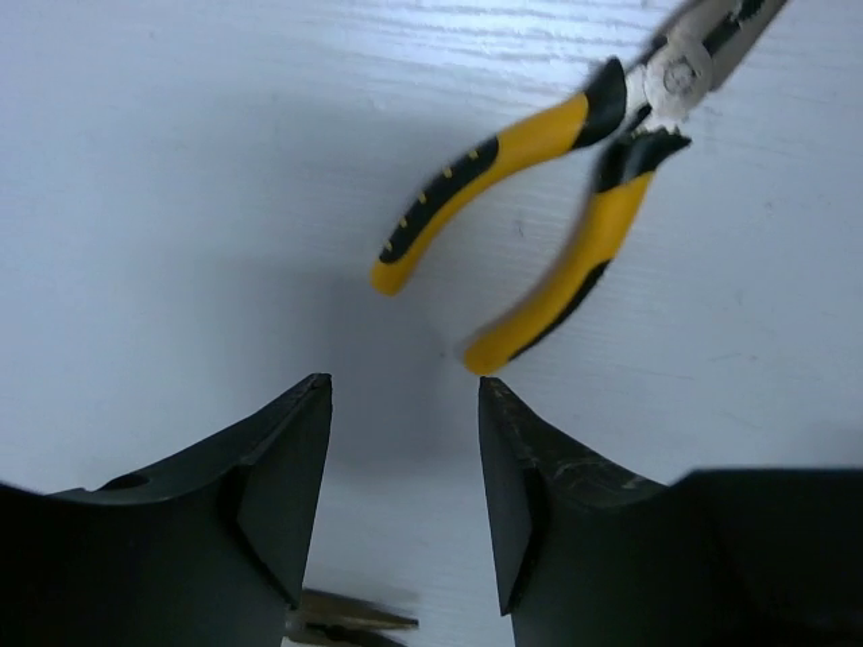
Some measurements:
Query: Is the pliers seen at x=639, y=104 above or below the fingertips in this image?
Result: above
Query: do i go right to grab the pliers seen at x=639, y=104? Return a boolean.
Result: true
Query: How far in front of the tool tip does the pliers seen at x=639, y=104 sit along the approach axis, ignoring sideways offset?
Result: 62 millimetres
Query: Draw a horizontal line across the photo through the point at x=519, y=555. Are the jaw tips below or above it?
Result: above
